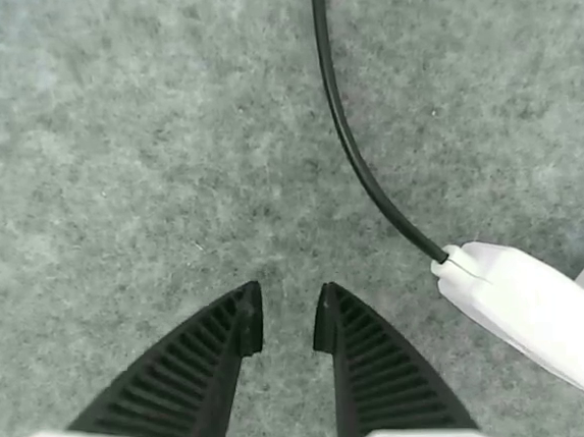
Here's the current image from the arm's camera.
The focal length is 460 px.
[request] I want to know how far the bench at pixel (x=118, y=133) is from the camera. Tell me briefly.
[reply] Maybe 13.6cm.
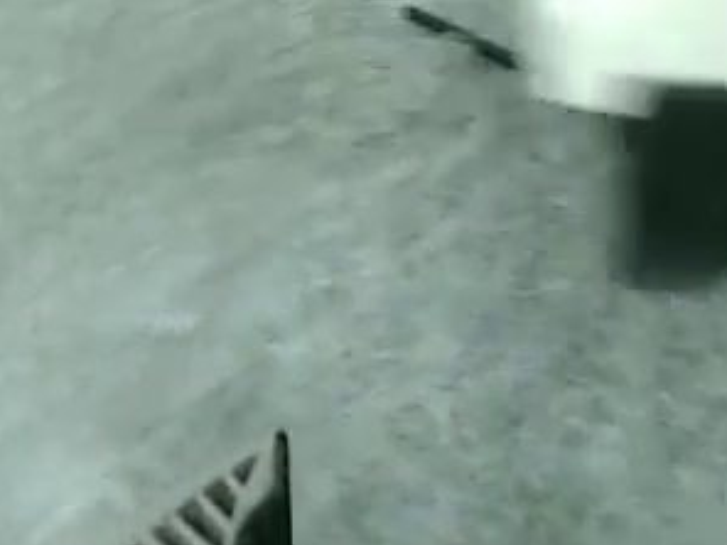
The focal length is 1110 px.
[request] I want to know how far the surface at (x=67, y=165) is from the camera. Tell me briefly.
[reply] Maybe 31.3cm.
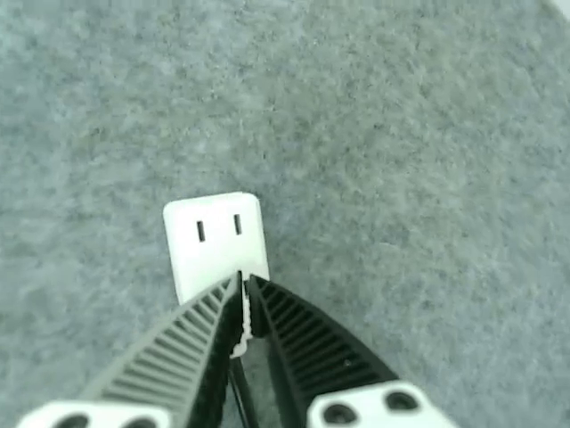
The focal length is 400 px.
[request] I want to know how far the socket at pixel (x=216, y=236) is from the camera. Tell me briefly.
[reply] Maybe 13.6cm.
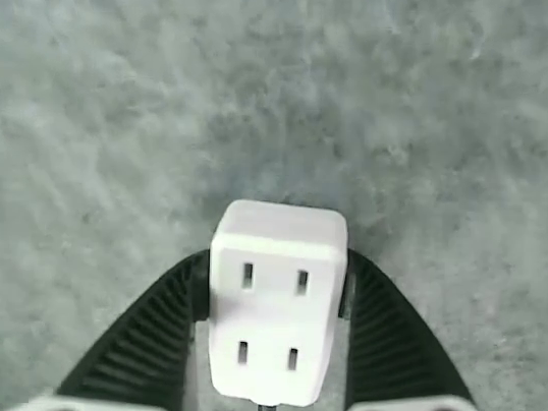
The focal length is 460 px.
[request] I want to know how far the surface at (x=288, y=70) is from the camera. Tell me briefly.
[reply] Maybe 10.0cm.
